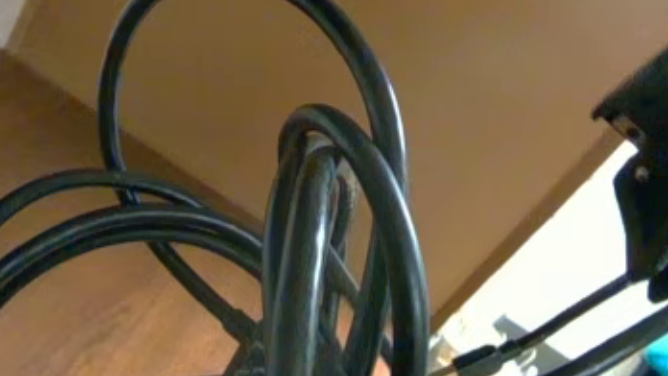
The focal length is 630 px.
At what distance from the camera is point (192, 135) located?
99.5 centimetres

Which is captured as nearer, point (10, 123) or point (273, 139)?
point (10, 123)

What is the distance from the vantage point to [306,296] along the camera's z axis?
3.25 inches

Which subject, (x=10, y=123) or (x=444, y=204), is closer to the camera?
(x=10, y=123)

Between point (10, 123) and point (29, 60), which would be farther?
point (29, 60)

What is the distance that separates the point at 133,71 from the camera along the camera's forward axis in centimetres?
97.1

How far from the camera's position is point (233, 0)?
3.007 feet

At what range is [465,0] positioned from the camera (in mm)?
875

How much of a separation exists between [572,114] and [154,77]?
63.5cm

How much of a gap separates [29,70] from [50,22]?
0.278ft

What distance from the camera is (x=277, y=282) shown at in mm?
84

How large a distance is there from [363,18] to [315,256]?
85.7 centimetres

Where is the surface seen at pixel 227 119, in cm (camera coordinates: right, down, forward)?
(-17.1, -10.9, 98.0)

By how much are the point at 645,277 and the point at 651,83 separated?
82 millimetres

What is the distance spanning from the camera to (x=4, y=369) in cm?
50.8

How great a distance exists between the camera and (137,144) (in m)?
0.988

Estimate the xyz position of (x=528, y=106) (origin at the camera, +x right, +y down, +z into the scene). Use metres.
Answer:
(0.280, -0.119, 0.916)

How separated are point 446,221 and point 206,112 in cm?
41.7

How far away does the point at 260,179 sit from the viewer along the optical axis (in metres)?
1.007

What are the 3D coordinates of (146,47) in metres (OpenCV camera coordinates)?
(-0.296, -0.222, 0.956)

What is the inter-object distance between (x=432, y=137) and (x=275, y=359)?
2.927 feet
